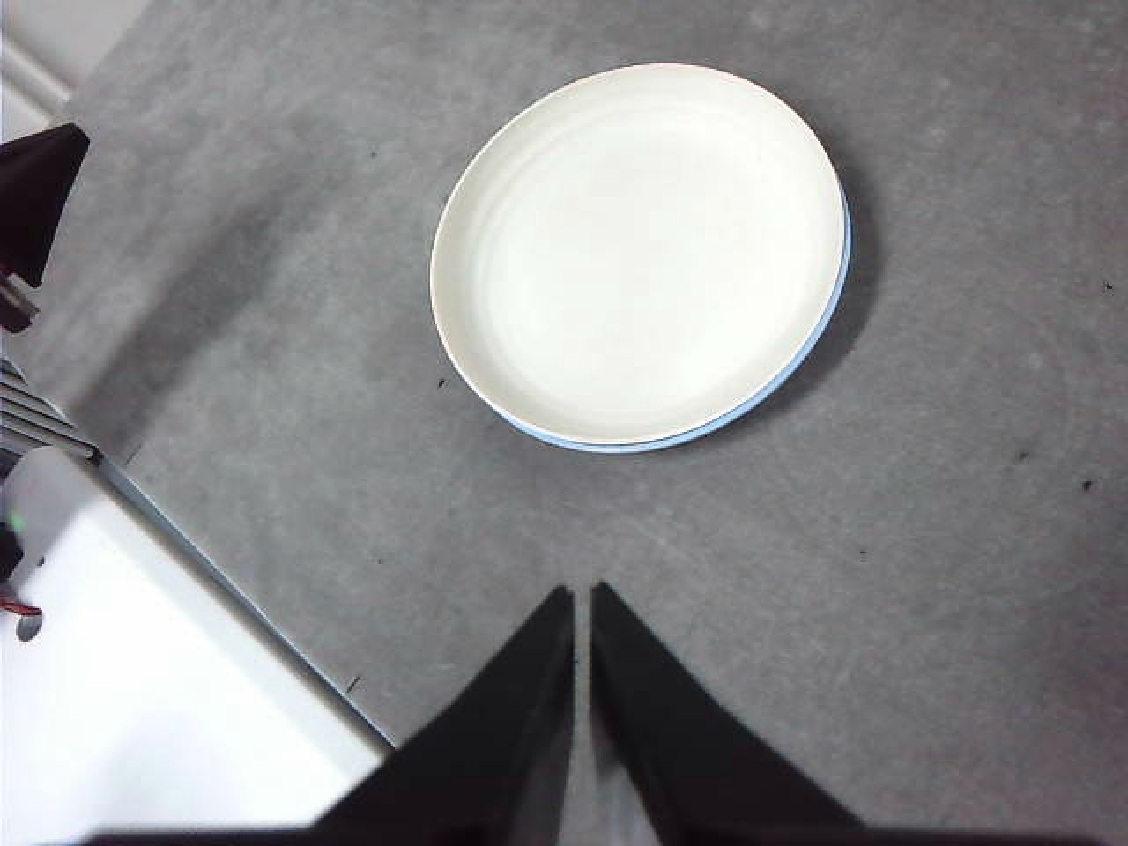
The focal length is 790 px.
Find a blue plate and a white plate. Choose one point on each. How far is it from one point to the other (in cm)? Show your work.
Blue plate: at (705, 300), depth ≈ 38.3 cm
White plate: at (642, 249), depth ≈ 40.8 cm
Gap across the image ≈ 4.2 cm
Depth gap = 40.8 − 38.3 = 2.5 cm
Straight-line distance = √(gap across the image² + depth gap²) = √(4.2² + 2.5²) = 4.9 cm
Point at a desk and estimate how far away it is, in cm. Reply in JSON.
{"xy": [915, 582], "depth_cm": 31.5}
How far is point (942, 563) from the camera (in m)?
0.314
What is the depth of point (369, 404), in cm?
44.2
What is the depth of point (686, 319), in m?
0.384
